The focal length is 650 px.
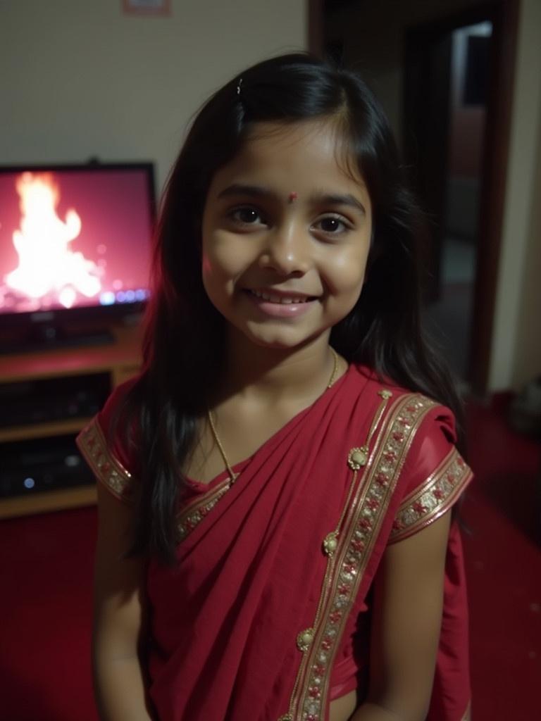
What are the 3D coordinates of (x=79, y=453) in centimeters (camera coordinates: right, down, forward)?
(-67, 33, 229)

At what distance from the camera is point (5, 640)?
5.51ft

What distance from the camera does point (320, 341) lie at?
0.79 metres

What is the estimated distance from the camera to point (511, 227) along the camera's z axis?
2896 millimetres

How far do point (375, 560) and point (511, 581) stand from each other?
1353 mm

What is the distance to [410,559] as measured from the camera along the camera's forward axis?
74 cm

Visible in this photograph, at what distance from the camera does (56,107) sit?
2.23 meters

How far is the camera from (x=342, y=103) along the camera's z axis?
2.28 ft

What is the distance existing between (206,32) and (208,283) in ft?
6.40

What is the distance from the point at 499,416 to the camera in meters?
3.02

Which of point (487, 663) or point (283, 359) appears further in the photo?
point (487, 663)

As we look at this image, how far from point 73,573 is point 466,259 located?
5515mm

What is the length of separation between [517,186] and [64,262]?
76.3 inches

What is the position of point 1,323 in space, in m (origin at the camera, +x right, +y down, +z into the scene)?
(-0.92, -0.13, 2.22)

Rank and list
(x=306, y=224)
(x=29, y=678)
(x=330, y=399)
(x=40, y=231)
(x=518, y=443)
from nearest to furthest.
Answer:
(x=306, y=224) → (x=330, y=399) → (x=29, y=678) → (x=40, y=231) → (x=518, y=443)

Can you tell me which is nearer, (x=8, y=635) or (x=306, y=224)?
(x=306, y=224)

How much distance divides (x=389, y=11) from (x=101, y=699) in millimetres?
4256

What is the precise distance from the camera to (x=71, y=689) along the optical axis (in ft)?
5.00

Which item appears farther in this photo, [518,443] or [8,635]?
[518,443]

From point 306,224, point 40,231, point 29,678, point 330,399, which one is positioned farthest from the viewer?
point 40,231

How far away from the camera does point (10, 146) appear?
2.23m

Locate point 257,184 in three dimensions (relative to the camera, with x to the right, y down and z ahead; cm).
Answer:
(-1, -18, 66)

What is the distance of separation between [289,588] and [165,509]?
17cm
